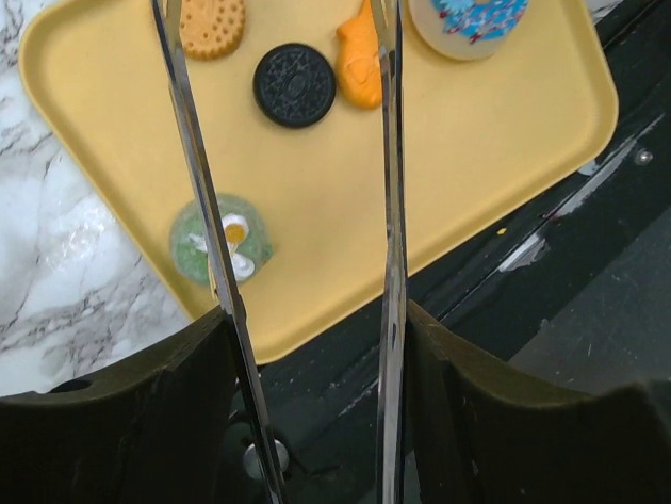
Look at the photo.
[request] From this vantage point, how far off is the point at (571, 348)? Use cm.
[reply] around 31.3 cm
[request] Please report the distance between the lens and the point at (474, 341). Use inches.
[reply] around 11.7 in
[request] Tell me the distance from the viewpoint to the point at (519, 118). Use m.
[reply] around 0.274 m
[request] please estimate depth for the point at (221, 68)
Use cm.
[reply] around 23.4 cm
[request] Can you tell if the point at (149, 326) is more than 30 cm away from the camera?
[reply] no
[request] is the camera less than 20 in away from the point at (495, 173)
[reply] yes
